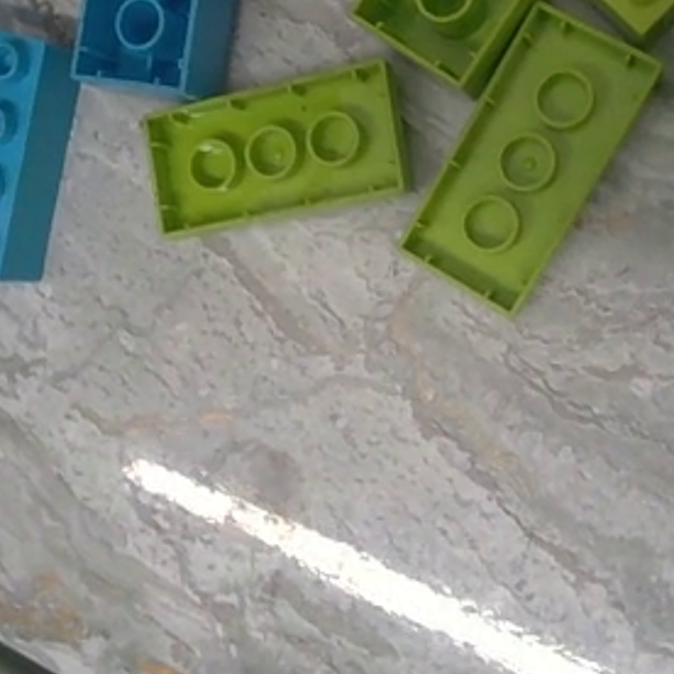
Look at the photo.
### In three-dimensional space, how far apart are the longer lime brick at (562, 103) and the light blue brick at (3, 106)?
A) 65 mm
B) 139 mm
C) 297 mm
B

### Guess the length of the longer lime brick at (562, 103).
A) 35 mm
B) 63 mm
B

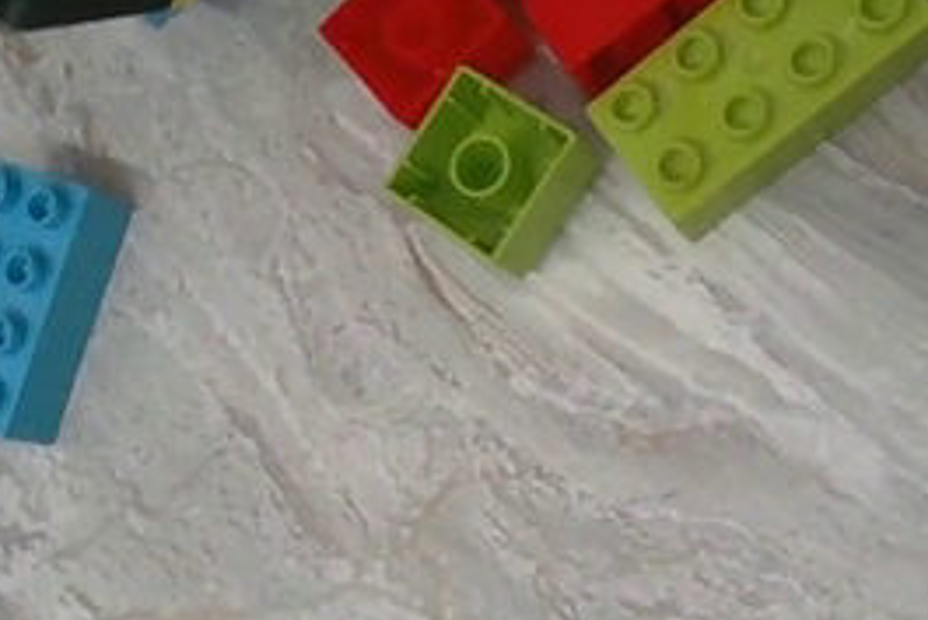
### In three-dimensional space, how far apart are the lime green brick at (495, 169) and the blue brick at (36, 260)?
A) 113 mm
B) 311 mm
C) 188 mm
D) 68 mm
A

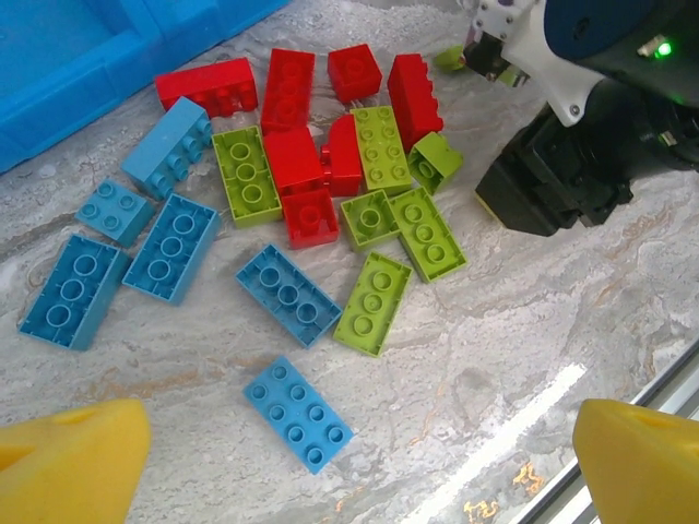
### In three-dimensional space, how far apart are the green brick at (367, 317) and the light blue rectangular plastic brick at (270, 277)?
A) 66 mm
B) 131 mm
A

